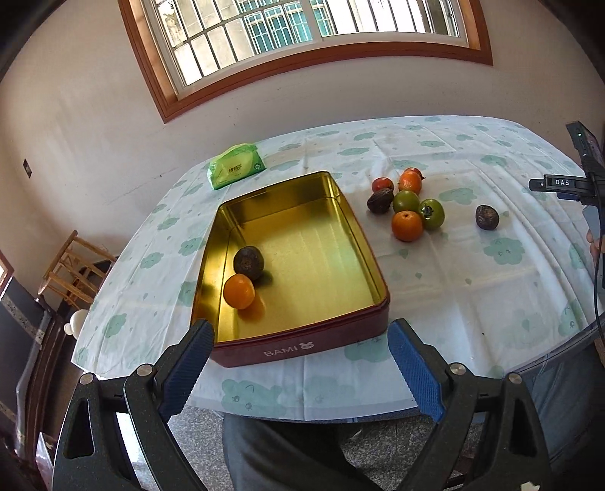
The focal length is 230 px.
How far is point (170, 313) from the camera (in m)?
0.278
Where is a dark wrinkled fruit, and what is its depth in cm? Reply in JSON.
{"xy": [486, 217], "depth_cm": 22.1}
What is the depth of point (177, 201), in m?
0.561
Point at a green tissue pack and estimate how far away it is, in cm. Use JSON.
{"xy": [238, 162], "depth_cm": 49.3}
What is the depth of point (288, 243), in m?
0.311
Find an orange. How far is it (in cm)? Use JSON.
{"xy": [238, 294], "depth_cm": 23.8}
